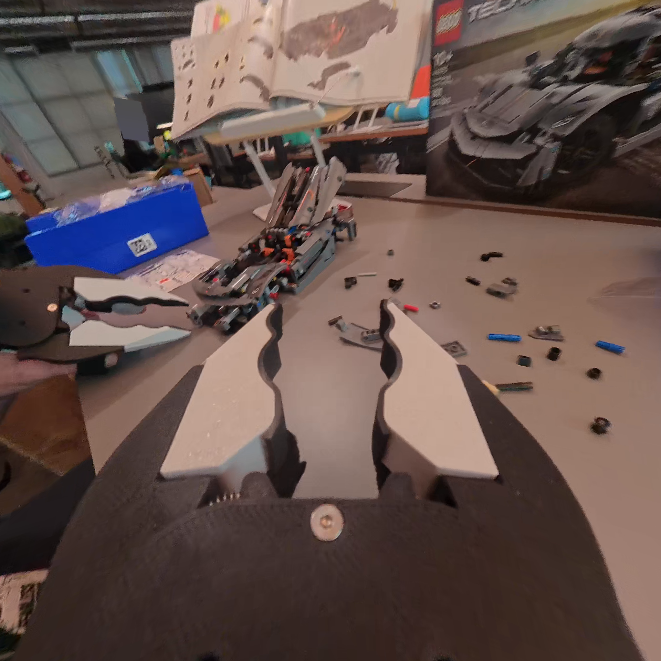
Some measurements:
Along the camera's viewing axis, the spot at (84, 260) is 0.485 meters out.
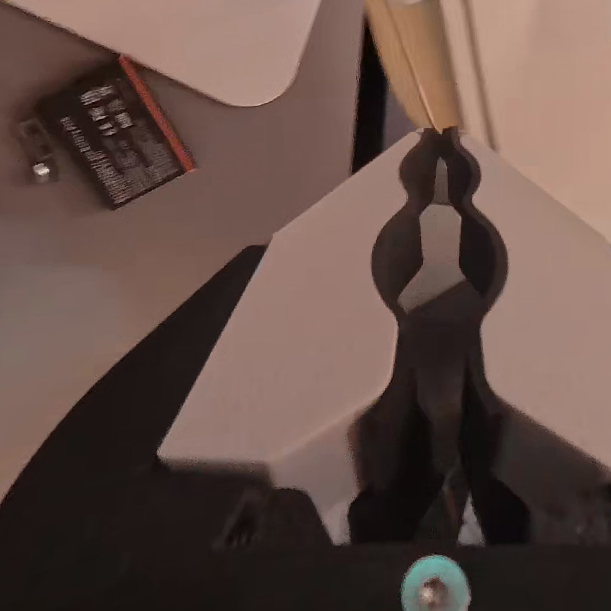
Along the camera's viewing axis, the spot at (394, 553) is 0.057 meters out.
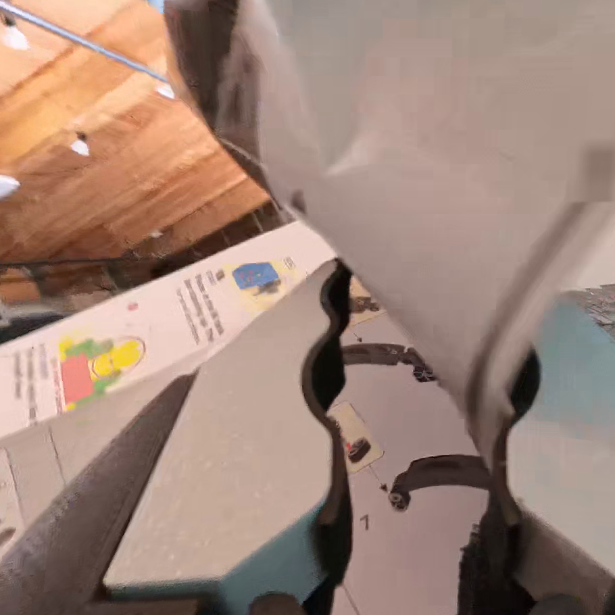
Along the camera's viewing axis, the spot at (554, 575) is 0.061 meters out.
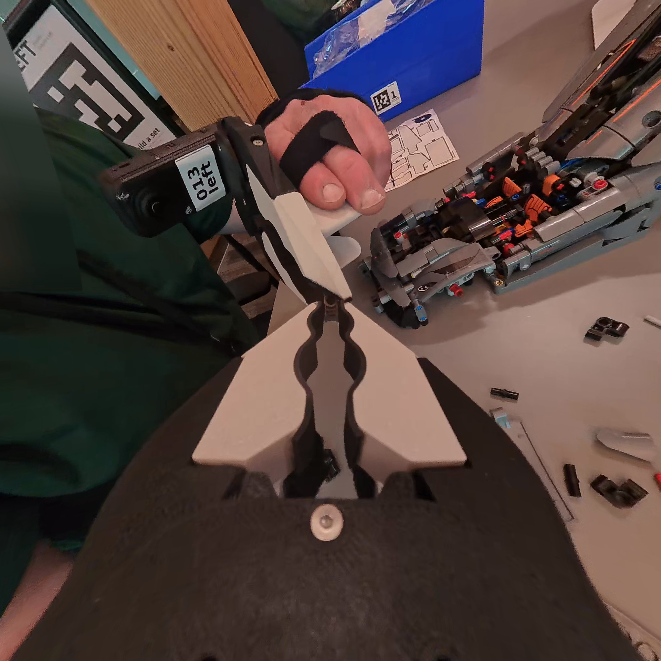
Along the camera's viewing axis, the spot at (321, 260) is 0.142 meters out.
